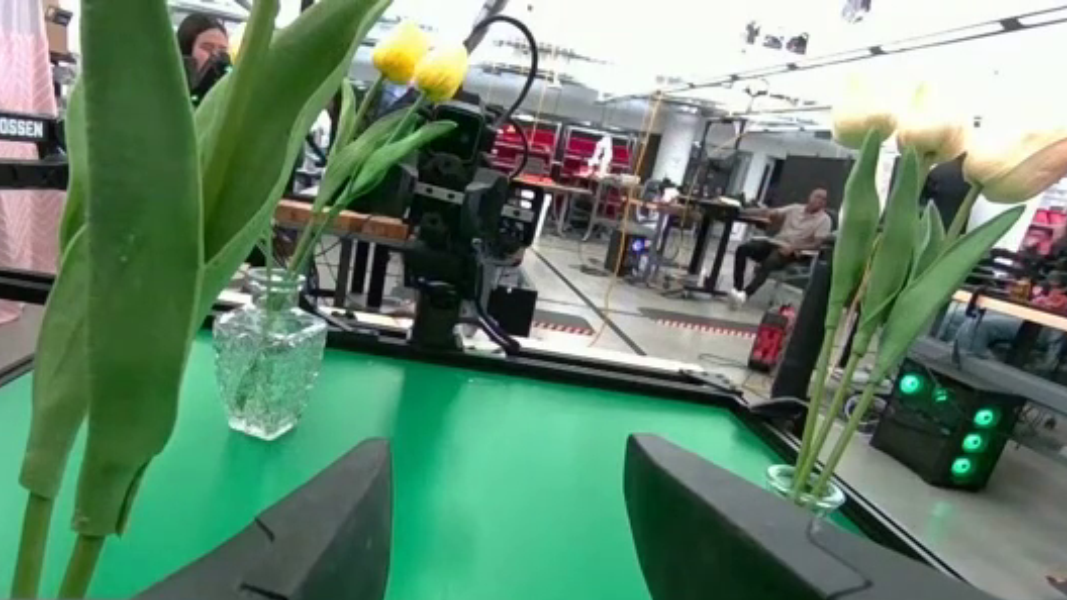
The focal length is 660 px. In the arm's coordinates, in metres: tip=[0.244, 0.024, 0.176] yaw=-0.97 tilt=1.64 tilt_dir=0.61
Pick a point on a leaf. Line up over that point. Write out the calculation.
Leaf: at (938, 281)
Spot straight below the gripper: below the image
Offset right in the image ≈ 0.234 m
Offset up in the image ≈ 0.220 m
Image right, in the arm's axes = (cos(yaw), sin(yaw)) = (cos(-0.97), sin(-0.97)) = (0.565, -0.825)
Image up, in the arm's axes = (-sin(yaw), cos(yaw)) = (0.825, 0.565)
Move = offset right · image right + offset up · image up = 0.234 · (0.565, -0.825) + 0.220 · (0.825, 0.565) = (0.314, -0.069) m
Goal = tip + move = (0.244, 0.024) + (0.314, -0.069) = (0.558, -0.045) m
Distance to move = √(0.314² + (-0.069)²) = 0.321 m
Lined up before moving (within 0.02 m)? 0.321 ≥ 0.02, so no
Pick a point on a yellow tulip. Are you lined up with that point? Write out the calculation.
Yellow tulip: at (1015, 168)
Spot straight below the gripper: below the image
Offset right in the image ≈ 0.264 m
Offset up in the image ≈ 0.238 m
Image right, in the arm's axes = (cos(yaw), sin(yaw)) = (cos(-0.97), sin(-0.97)) = (0.565, -0.825)
Image up, in the arm's axes = (-sin(yaw), cos(yaw)) = (0.825, 0.565)
Move = offset right · image right + offset up · image up = 0.264 · (0.565, -0.825) + 0.238 · (0.825, 0.565) = (0.346, -0.083) m
Goal = tip + move = (0.244, 0.024) + (0.346, -0.083) = (0.590, -0.059) m
Distance to move = √(0.346² + (-0.083)²) = 0.356 m
Lined up (within 0.02 m)? 0.356 ≥ 0.02, so no
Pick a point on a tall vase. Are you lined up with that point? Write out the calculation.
Tall vase: at (269, 336)
Spot straight below the gripper: below the image
Offset right in the image ≈ -0.125 m
Offset up in the image ≈ 0.391 m
Image right, in the arm's axes = (cos(yaw), sin(yaw)) = (cos(-0.97), sin(-0.97)) = (0.565, -0.825)
Image up, in the arm's axes = (-sin(yaw), cos(yaw)) = (0.825, 0.565)
Move = offset right · image right + offset up · image up = -0.125 · (0.565, -0.825) + 0.391 · (0.825, 0.565) = (0.252, 0.324) m
Goal = tip + move = (0.244, 0.024) + (0.252, 0.324) = (0.496, 0.348) m
Distance to move = √(0.252² + 0.324²) = 0.410 m
Lined up (within 0.02 m)? 0.410 ≥ 0.02, so no
